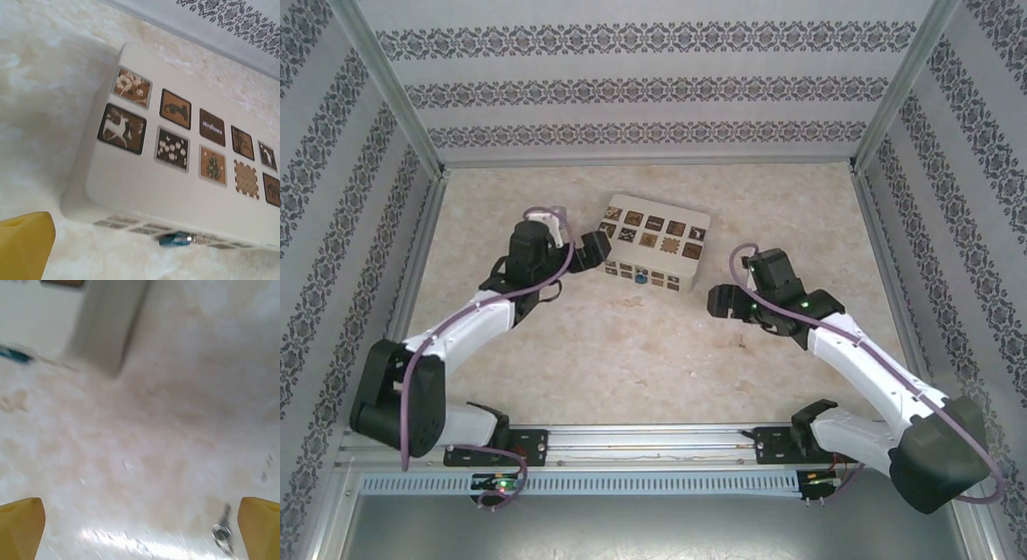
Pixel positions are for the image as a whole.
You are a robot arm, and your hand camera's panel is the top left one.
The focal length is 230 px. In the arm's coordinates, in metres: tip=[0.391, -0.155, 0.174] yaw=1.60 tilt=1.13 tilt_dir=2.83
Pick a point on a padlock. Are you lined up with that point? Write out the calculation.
Padlock: pixel (175, 238)
Going straight down, the gripper lands at: (64, 257)
Error right in the image ≈ 0.095 m
Error up in the image ≈ 0.020 m
Image right, in the arm's axes = (cos(yaw), sin(yaw)) = (cos(1.60), sin(1.60)) = (-0.029, 1.000)
Image up, in the arm's axes = (-sin(yaw), cos(yaw)) = (-1.000, -0.029)
Move = error right * image right + error up * image up = 0.095 * (-0.029, 1.000) + 0.020 * (-1.000, -0.029) = (-0.023, 0.094) m
New position = tip + move = (0.391, -0.155) + (-0.023, 0.094) = (0.368, -0.061) m
Distance to move = sqrt((-0.023)^2 + 0.094^2) = 0.097 m
Lined up (within 0.02 m)? 0.097 >= 0.02, so no
